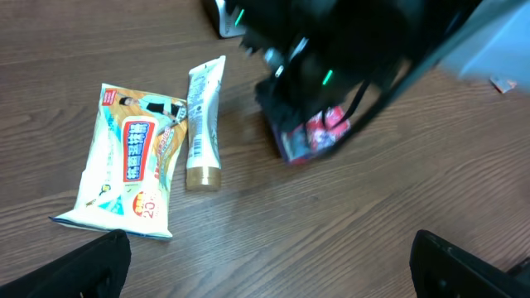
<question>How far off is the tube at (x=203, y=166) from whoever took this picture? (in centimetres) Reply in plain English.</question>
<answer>Its depth is about 35.9 cm.</answer>
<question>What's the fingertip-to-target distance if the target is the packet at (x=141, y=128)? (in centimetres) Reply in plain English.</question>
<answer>About 31.9 cm straight-line.</answer>
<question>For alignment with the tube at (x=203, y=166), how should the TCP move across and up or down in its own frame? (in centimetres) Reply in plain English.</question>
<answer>It's 8.3 cm left and 10.6 cm down in the gripper's frame.</answer>
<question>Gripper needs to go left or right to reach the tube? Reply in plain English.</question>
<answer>Pretty sure it's left.</answer>
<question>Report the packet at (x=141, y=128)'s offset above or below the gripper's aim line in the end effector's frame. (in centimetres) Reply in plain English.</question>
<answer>You'd move 6.1 cm down.</answer>
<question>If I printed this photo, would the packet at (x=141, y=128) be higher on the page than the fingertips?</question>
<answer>Yes.</answer>
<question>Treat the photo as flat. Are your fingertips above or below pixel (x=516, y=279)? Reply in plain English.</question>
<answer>The fingertips appear above pixel (x=516, y=279) in the photo.</answer>
